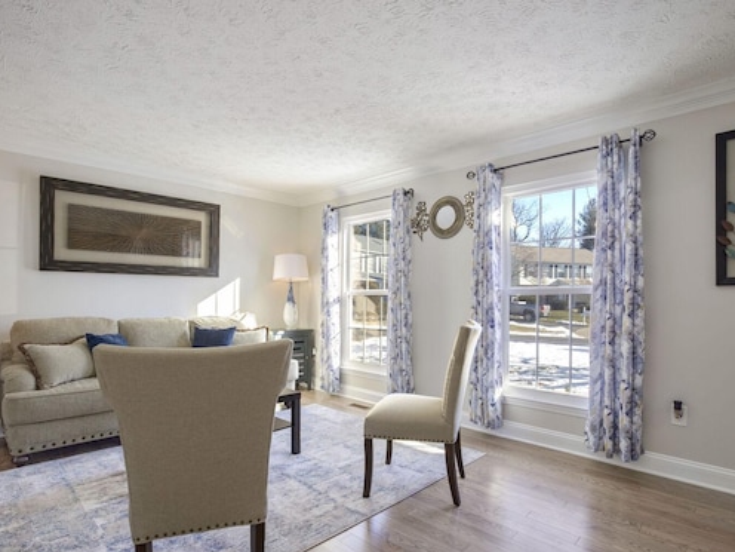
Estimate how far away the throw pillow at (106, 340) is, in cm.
353.7
